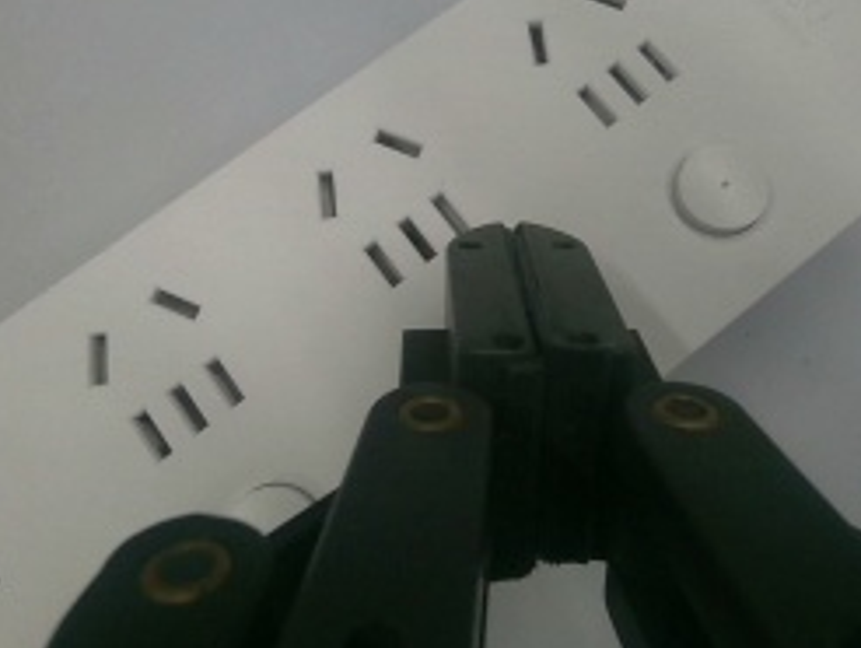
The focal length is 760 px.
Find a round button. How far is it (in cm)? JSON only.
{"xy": [722, 190], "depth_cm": 11.7}
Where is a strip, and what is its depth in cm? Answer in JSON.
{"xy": [211, 278], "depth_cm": 11.7}
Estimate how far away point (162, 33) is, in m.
0.16
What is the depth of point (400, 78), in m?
0.12
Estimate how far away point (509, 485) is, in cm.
7.5
